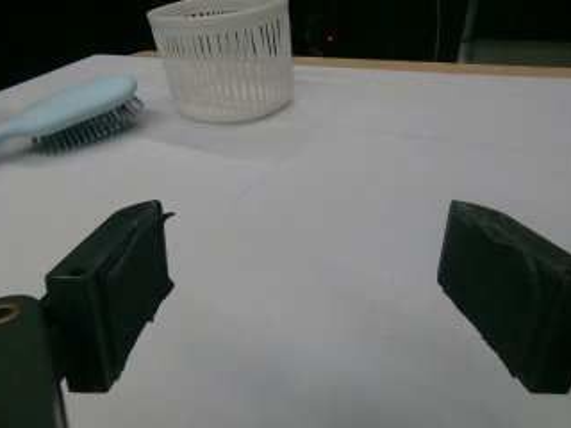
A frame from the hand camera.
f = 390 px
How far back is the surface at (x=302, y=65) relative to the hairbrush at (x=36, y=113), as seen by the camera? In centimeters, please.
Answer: about 15.6 cm
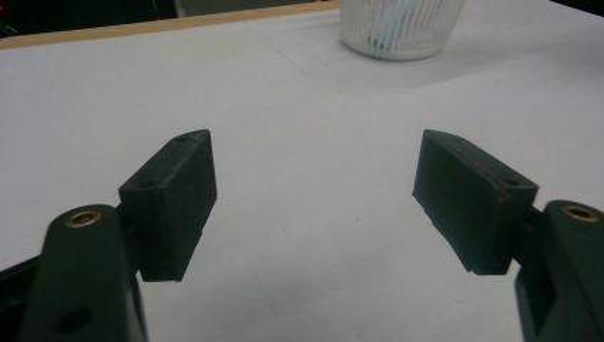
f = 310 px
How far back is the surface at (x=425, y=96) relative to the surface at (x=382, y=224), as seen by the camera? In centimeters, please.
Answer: about 10.8 cm
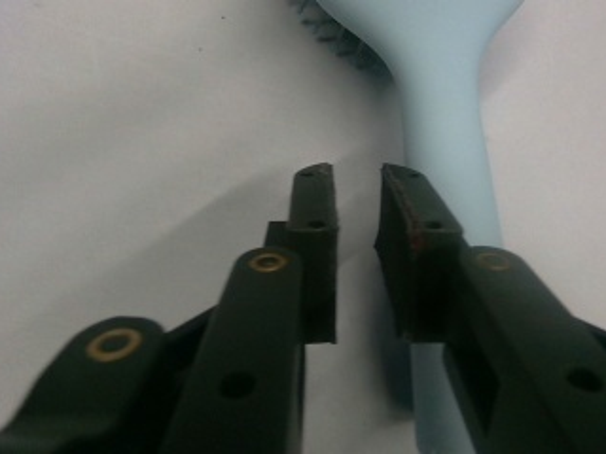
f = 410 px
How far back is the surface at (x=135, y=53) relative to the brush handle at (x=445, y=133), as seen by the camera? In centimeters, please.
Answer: about 2.5 cm
